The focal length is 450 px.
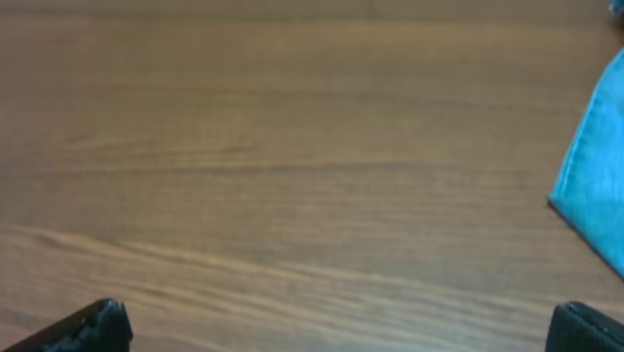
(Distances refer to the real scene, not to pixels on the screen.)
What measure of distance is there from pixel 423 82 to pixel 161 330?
35.0 centimetres

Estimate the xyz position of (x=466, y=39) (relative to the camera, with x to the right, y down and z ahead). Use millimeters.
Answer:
(189, -166, 534)

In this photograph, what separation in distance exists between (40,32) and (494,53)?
0.645 metres

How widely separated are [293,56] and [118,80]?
21.9 cm

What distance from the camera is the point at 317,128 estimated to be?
45.8 centimetres

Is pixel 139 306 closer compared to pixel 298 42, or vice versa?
pixel 139 306

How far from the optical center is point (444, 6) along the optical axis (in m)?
0.556

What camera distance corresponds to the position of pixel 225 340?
0.323 m

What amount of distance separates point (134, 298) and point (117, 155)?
17.5 centimetres

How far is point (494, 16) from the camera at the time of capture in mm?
549

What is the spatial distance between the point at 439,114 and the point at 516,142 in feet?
0.259

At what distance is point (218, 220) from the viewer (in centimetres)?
39.6

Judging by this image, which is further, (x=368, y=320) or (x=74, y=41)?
(x=74, y=41)

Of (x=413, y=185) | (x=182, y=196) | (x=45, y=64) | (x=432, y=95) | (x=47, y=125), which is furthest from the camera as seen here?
(x=45, y=64)

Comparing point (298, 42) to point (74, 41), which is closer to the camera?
point (298, 42)

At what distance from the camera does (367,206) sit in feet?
1.259

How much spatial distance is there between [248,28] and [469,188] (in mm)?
387

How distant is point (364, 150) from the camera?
42.9 cm

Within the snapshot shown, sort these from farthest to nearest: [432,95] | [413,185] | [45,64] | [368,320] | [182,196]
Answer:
1. [45,64]
2. [432,95]
3. [182,196]
4. [413,185]
5. [368,320]

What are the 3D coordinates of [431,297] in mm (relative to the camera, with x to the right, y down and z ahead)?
(86, 87, 322)

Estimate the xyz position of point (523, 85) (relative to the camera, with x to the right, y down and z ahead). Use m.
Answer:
(0.225, -0.096, 0.462)

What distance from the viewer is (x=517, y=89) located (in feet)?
1.510

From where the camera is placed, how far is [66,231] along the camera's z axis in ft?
1.347
